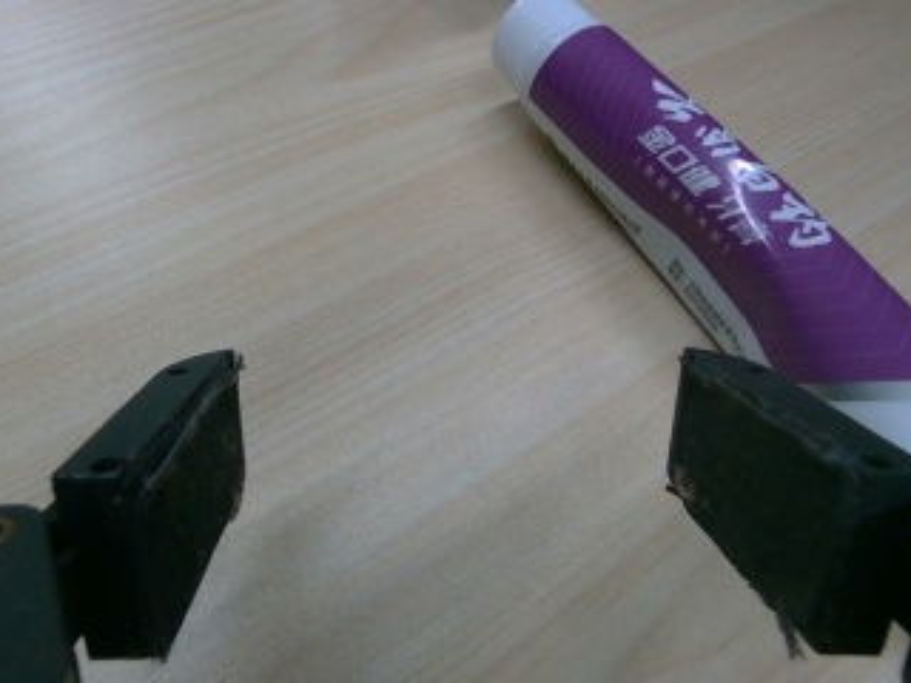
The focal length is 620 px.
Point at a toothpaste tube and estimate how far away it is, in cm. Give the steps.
Pixel: (798, 305)
Edge pixels: (698, 319), (809, 204)
Span in pixels = √((809 − 698)² + (319 − 204)²) = 160 px
True span ≈ 3.4 cm
Distance = focal length × true span ÷ span in pixels = 620 × 3.4 ÷ 160 = 13.2 cm
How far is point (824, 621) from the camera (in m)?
0.066
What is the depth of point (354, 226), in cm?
16.1
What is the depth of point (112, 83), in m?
0.189
